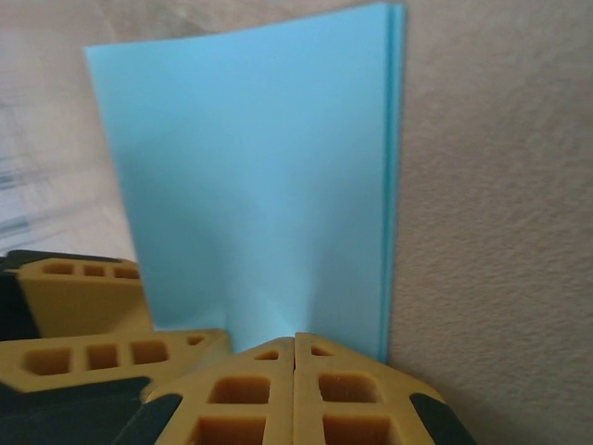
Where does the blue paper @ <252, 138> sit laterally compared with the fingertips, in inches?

Left 0.4 inches.

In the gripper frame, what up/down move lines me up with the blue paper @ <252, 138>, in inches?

Up 2.0 inches.

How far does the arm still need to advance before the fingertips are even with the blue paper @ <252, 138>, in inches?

0.6 inches.

